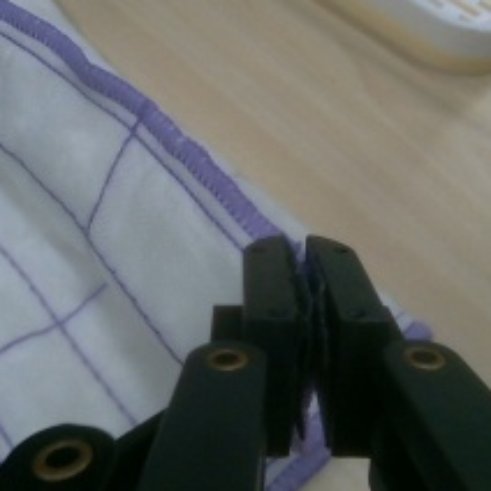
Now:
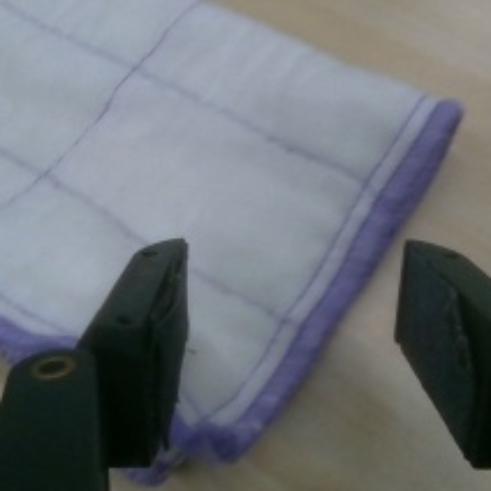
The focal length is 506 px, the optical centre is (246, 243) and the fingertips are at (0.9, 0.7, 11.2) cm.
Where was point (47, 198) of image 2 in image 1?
[56, 343]
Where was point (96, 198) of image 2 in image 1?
[93, 360]
